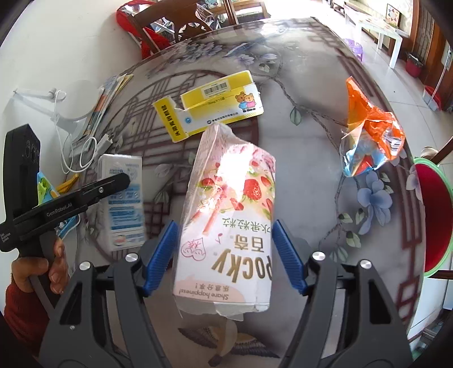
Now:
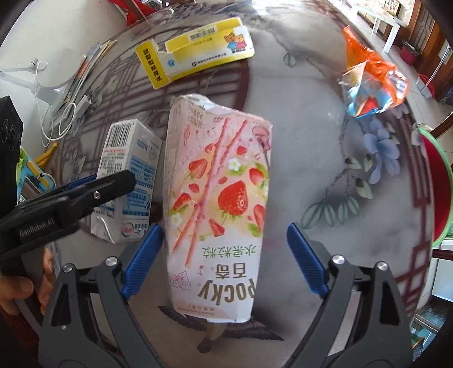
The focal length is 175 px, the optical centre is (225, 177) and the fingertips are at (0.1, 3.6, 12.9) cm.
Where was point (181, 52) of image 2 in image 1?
[197, 110]
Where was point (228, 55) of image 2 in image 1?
[239, 114]
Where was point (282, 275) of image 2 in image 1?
[280, 308]
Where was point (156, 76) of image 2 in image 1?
[175, 131]
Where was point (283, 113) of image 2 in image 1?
[287, 175]
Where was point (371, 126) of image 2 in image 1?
[366, 179]
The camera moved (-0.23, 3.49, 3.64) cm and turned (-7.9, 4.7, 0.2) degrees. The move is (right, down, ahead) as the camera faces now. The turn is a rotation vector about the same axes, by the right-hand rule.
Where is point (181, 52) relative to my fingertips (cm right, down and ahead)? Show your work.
Same point in image 1: (197, 110)
Lens distortion: too large to triangulate
Estimated depth ≈ 17.4 cm
Right of the camera ≈ -5.5 cm
Down from the camera ≈ -15.8 cm
From the fingertips = (right, down, depth) - fingertips = (-5.5, -15.8, 17.4) - (0.1, 3.6, 12.9) = (-5.6, -19.4, 4.5) cm
Would the fingertips close on that exact spot? no
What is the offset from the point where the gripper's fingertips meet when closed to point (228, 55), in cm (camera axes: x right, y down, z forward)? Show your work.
Same point in image 1: (239, 114)
Lens distortion: too large to triangulate
Estimated depth ≈ 17.8 cm
Right of the camera ≈ 0.4 cm
Down from the camera ≈ -15.2 cm
From the fingertips = (right, down, depth) - fingertips = (0.4, -15.2, 17.8) - (0.1, 3.6, 12.9) = (0.3, -18.8, 4.9) cm
Would the fingertips close on that exact spot? no
